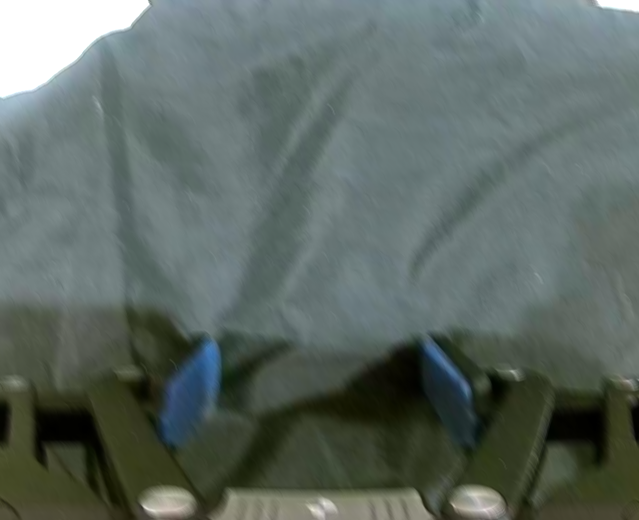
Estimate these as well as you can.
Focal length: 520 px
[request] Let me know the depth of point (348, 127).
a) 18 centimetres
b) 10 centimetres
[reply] a
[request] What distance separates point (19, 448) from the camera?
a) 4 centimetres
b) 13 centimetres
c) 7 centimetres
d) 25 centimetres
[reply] c
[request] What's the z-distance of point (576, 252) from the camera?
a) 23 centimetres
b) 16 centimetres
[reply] b
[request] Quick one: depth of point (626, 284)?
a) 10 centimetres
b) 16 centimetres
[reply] b
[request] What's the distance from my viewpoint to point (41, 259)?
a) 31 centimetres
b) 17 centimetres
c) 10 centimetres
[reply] b
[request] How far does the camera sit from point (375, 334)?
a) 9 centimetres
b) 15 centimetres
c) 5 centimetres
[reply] b
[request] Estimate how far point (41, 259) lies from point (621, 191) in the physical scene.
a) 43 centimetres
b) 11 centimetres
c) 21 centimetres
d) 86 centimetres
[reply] c
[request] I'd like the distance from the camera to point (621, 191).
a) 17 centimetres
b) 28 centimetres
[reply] a
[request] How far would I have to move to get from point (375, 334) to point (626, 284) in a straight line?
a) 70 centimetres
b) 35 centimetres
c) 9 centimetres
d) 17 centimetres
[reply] c
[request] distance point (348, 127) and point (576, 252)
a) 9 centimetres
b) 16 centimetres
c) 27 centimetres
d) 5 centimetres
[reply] a
